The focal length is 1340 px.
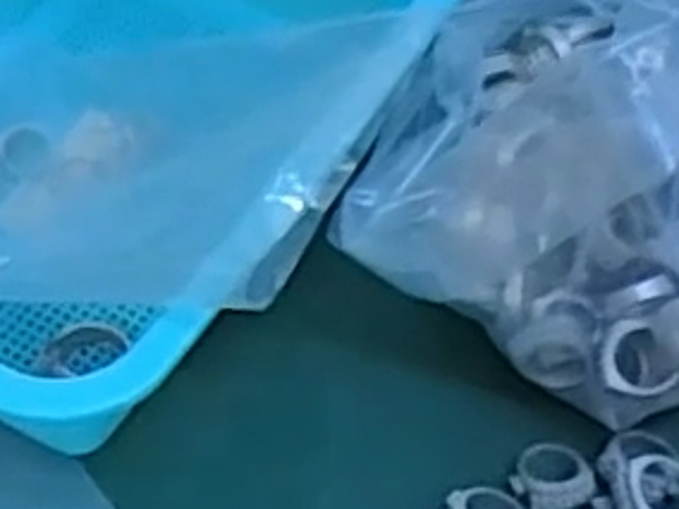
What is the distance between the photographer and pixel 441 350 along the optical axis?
442mm

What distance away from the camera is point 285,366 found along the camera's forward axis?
43.4 cm

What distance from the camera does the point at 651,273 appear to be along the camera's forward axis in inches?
16.68

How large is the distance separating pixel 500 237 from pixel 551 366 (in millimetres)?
43

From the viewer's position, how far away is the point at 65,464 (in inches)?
16.29

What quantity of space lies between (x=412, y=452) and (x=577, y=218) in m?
0.089

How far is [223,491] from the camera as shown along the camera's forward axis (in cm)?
41.1

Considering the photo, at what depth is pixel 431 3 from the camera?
1.476 feet

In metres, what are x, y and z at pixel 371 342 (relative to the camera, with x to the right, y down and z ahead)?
(0.010, 0.029, 0.441)

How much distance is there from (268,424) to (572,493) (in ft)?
0.306

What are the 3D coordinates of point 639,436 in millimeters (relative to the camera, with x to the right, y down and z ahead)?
(92, 56, 434)

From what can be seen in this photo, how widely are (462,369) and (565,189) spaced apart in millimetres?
66

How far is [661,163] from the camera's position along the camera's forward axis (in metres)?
0.372

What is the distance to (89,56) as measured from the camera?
1.688 ft

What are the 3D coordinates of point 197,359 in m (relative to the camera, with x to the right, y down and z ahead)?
(-0.047, 0.034, 0.437)

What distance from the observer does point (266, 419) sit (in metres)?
0.425

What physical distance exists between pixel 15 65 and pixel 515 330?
0.218m
